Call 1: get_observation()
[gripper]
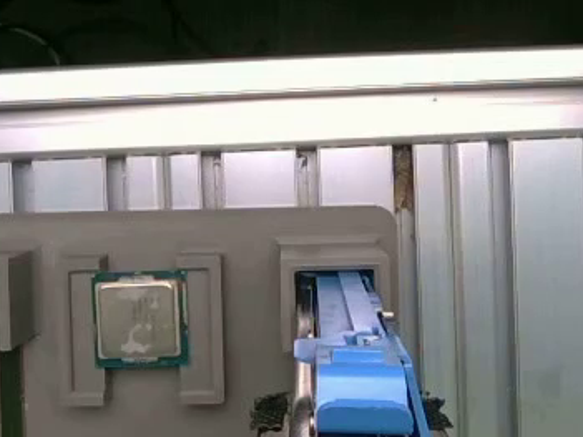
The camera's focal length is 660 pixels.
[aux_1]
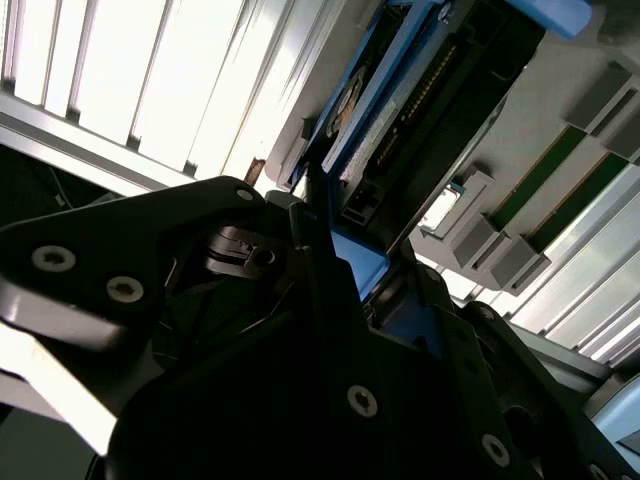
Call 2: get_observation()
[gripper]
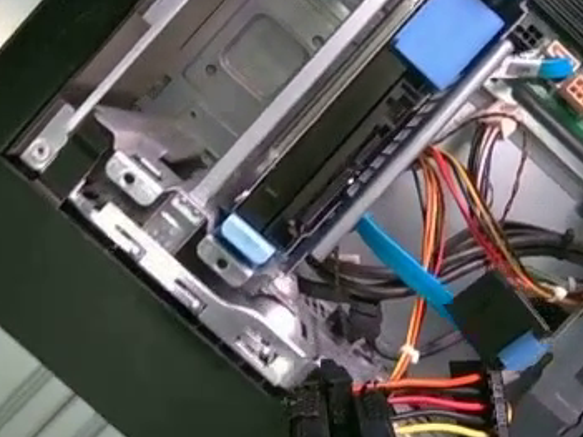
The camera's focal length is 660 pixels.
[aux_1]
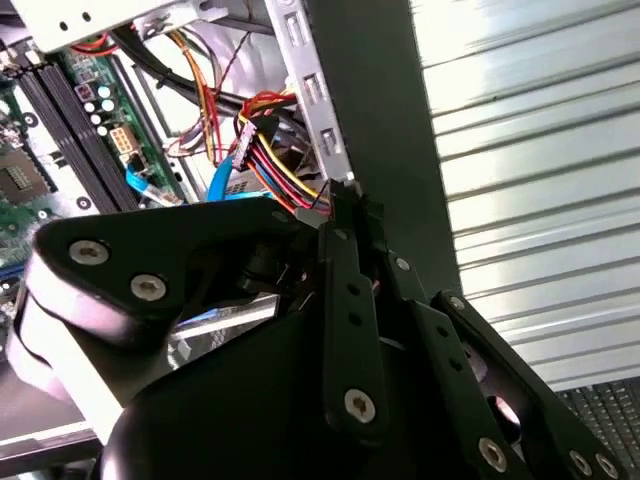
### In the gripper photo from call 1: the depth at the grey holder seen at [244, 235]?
267 millimetres

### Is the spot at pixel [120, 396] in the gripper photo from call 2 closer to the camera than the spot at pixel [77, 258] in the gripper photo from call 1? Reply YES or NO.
YES

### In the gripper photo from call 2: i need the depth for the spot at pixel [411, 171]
351 millimetres

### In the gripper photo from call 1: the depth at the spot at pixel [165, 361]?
261 millimetres

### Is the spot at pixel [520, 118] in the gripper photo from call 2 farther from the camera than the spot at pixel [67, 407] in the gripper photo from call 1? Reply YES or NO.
YES

